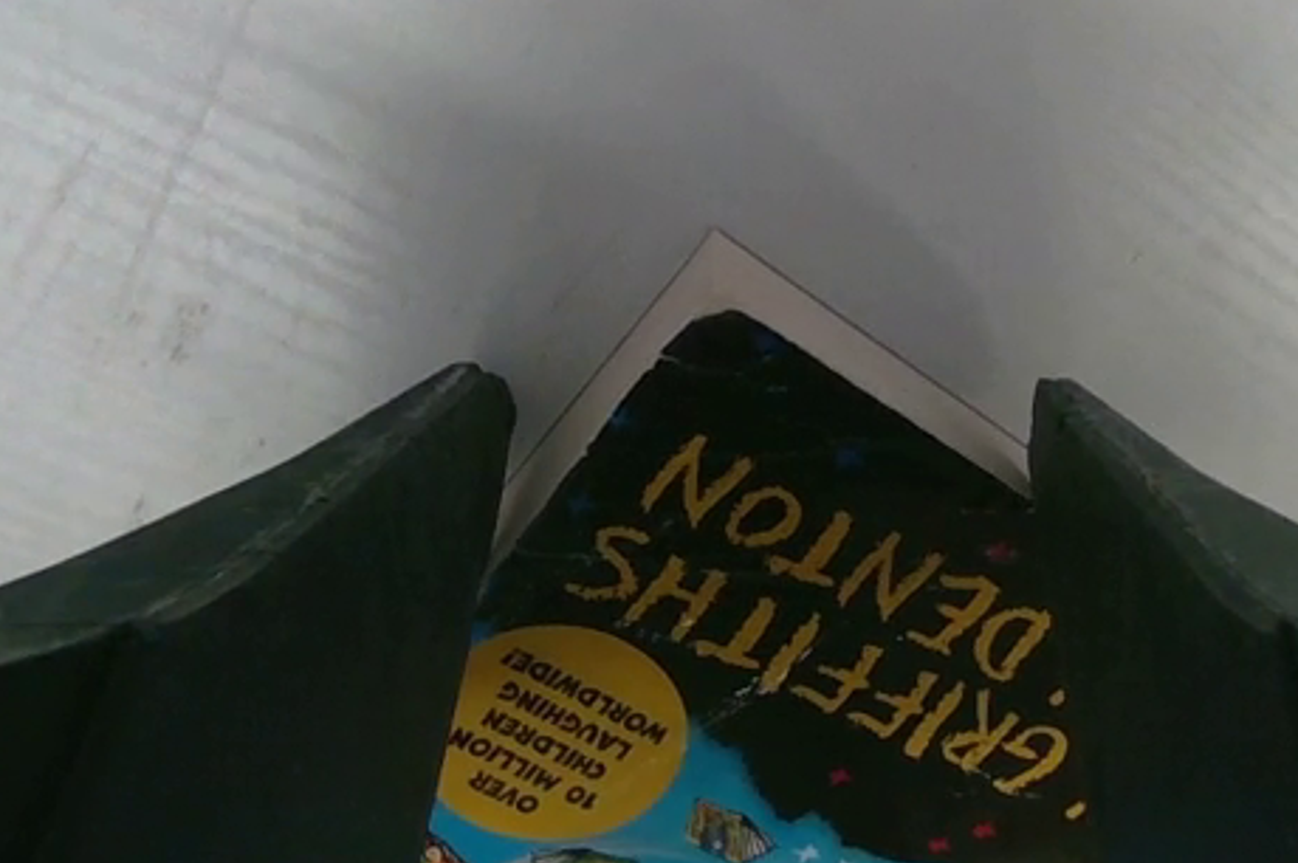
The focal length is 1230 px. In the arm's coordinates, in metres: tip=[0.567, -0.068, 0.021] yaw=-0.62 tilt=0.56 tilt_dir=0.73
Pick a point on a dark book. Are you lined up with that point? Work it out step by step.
Dark book: at (763, 740)
Going straight down, the gripper lands at: (761, 399)
Gap right in the image ≈ -0.001 m
Gap up in the image ≈ -0.040 m
Image right, in the arm's axes = (cos(yaw), sin(yaw)) = (cos(-0.62), sin(-0.62)) = (0.814, -0.581)
Image up, in the arm's axes = (-sin(yaw), cos(yaw)) = (0.581, 0.814)
Move = gap right × image right + gap up × image up = -0.001 × (0.814, -0.581) + (-0.040) × (0.581, 0.814) = (-0.024, -0.032) m
Goal = tip + move = (0.567, -0.068) + (-0.024, -0.032) = (0.543, -0.100) m
Distance to move = √((-0.024)² + (-0.032)²) = 0.040 m
Lined up (within 0.02 m)? 0.040 ≥ 0.02, so no
